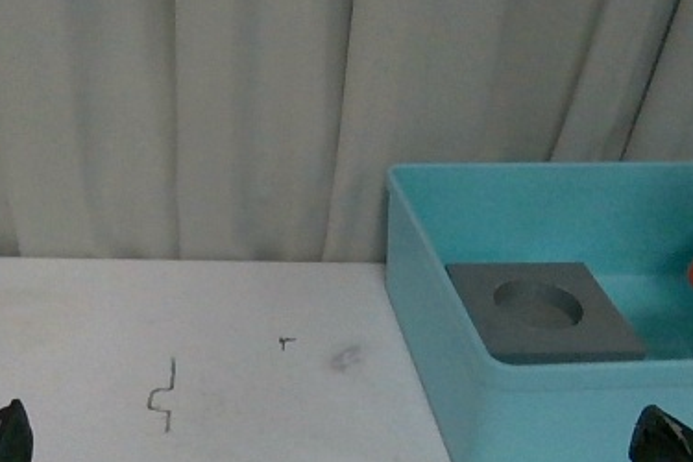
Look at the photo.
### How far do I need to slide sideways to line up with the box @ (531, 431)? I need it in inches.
5.4 in right

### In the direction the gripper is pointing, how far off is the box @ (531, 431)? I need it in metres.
0.205 m

